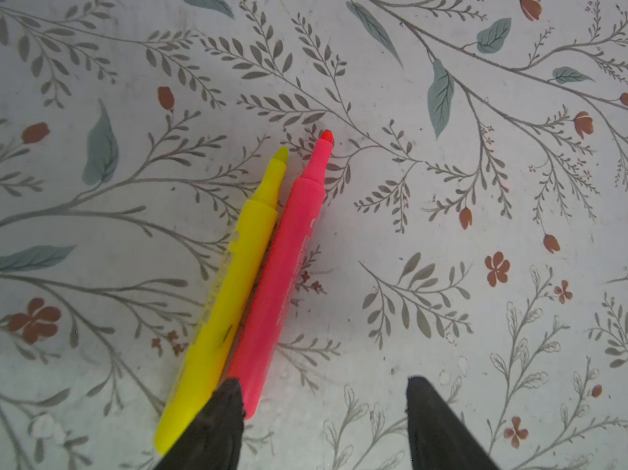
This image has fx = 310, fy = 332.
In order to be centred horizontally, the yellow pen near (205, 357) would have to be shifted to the right.
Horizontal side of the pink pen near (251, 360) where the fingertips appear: right
